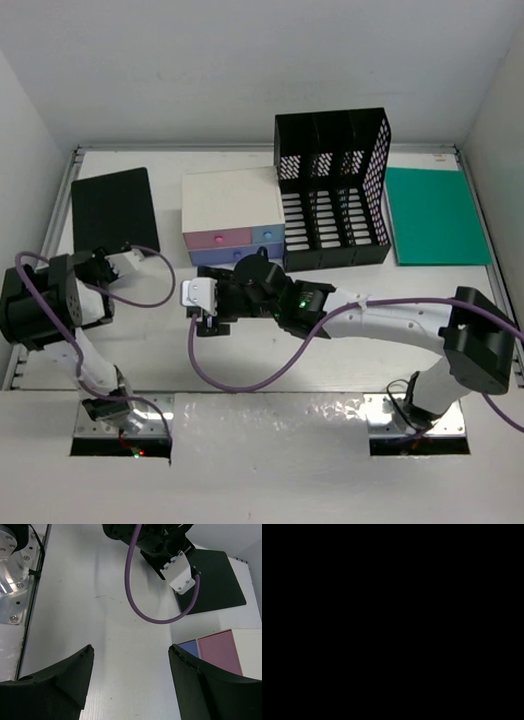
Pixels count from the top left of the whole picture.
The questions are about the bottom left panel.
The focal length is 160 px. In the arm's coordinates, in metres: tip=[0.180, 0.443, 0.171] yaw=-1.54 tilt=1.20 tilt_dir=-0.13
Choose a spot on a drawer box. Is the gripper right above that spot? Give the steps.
Drawer box: at (216, 651)
Spot straight below the gripper: (95, 663)
Offset right in the image ≈ 0.185 m
Offset up in the image ≈ 0.015 m
Image right, in the arm's axes = (cos(yaw), sin(yaw)) = (cos(-1.54), sin(-1.54)) = (0.031, -1.000)
Image up, in the arm's axes = (-sin(yaw), cos(yaw)) = (1.000, 0.031)
Move = offset right × image right + offset up × image up = 0.185 × (0.031, -1.000) + 0.015 × (1.000, 0.031) = (0.021, -0.185) m
Goal = tip + move = (0.180, 0.443) + (0.021, -0.185) = (0.201, 0.258) m
Length of the move = √(0.021² + (-0.185)²) = 0.186 m
Lined up (within 0.02 m)? 0.186 ≥ 0.02, so no
